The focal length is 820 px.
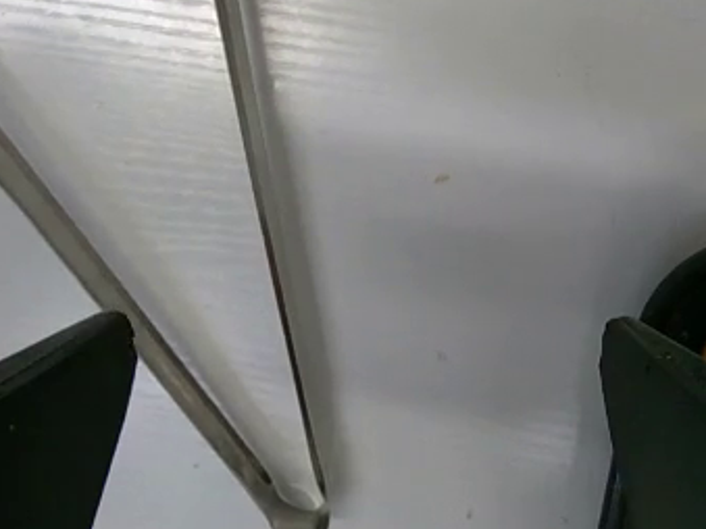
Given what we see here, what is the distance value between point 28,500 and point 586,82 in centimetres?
20.5

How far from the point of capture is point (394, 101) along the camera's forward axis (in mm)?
260

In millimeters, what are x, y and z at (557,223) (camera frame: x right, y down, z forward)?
(68, -13, 267)

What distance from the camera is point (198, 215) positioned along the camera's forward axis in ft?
0.894

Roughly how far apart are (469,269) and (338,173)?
0.177 ft

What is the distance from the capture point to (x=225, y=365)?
28.6cm

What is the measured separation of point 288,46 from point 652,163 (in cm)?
12.3

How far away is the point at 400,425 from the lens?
0.289m

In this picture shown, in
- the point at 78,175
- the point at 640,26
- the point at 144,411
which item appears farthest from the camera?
the point at 144,411

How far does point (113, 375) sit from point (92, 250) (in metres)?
0.141

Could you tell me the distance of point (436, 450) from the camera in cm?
29.1

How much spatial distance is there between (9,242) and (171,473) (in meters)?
0.098

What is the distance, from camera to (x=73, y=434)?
0.421 ft

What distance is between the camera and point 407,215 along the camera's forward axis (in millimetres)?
269

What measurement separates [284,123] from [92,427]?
148mm

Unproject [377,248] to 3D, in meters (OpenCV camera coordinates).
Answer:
(0.009, -0.005, 0.272)

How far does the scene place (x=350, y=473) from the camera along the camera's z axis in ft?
0.966

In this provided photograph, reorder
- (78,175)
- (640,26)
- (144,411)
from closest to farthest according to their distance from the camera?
(640,26)
(78,175)
(144,411)

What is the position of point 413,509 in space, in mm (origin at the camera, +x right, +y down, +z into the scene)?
(22, 88, 297)

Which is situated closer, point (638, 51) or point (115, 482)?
point (638, 51)

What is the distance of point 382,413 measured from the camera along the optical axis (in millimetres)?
288

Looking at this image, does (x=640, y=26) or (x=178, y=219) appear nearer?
(x=640, y=26)

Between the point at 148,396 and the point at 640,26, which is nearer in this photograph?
the point at 640,26
